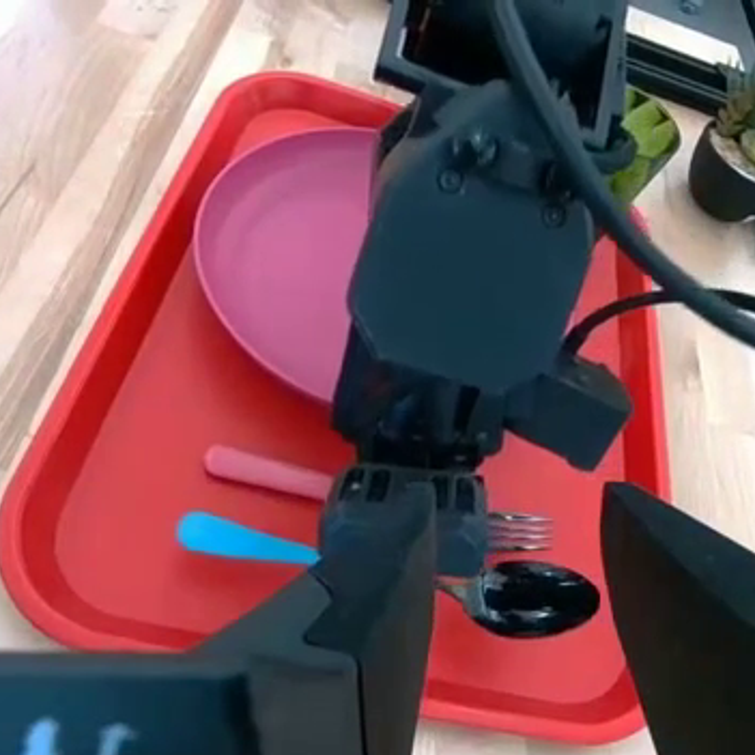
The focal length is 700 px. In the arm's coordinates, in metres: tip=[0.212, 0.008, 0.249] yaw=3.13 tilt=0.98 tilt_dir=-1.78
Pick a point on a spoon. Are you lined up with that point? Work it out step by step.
Spoon: at (528, 599)
Going straight down, the gripper lands at: (312, 736)
Gap right in the image: about 0.085 m
Gap up in the image: about 0.052 m
Image right, in the arm's axes = (cos(yaw), sin(yaw)) = (cos(3.13), sin(3.13)) = (-1.000, 0.012)
Image up, in the arm's axes = (-sin(yaw), cos(yaw)) = (-0.012, -1.000)
Move = gap right * image right + gap up * image up = 0.085 * (-1.000, 0.012) + 0.052 * (-0.012, -1.000) = (-0.086, -0.051) m
Goal = tip + move = (0.212, 0.008) + (-0.086, -0.051) = (0.126, -0.043) m
Distance to move = sqrt((-0.086)^2 + (-0.051)^2) = 0.100 m
Lined up (within 0.02 m)? 0.100 >= 0.02, so no
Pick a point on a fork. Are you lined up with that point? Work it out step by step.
Fork: at (519, 530)
Going straight down, the gripper lands at: (312, 736)
Gap right in the image: about 0.101 m
Gap up in the image: about 0.105 m
Image right, in the arm's axes = (cos(yaw), sin(yaw)) = (cos(3.13), sin(3.13)) = (-1.000, 0.012)
Image up, in the arm's axes = (-sin(yaw), cos(yaw)) = (-0.012, -1.000)
Move = gap right * image right + gap up * image up = 0.101 * (-1.000, 0.012) + 0.105 * (-0.012, -1.000) = (-0.102, -0.104) m
Goal = tip + move = (0.212, 0.008) + (-0.102, -0.104) = (0.110, -0.096) m
Distance to move = sqrt((-0.102)^2 + (-0.104)^2) = 0.146 m
Lined up (within 0.02 m)? 0.146 >= 0.02, so no
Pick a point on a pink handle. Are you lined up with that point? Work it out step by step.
Pink handle: at (237, 465)
Going straight down, the gripper lands at: (312, 736)
Gap right in the image: about -0.055 m
Gap up in the image: about 0.128 m
Image right, in the arm's axes = (cos(yaw), sin(yaw)) = (cos(3.13), sin(3.13)) = (-1.000, 0.012)
Image up, in the arm's axes = (-sin(yaw), cos(yaw)) = (-0.012, -1.000)
Move = gap right * image right + gap up * image up = -0.055 * (-1.000, 0.012) + 0.128 * (-0.012, -1.000) = (0.053, -0.129) m
Goal = tip + move = (0.212, 0.008) + (0.053, -0.129) = (0.265, -0.121) m
Distance to move = sqrt(0.053^2 + (-0.129)^2) = 0.139 m
Lined up (within 0.02 m)? 0.139 >= 0.02, so no
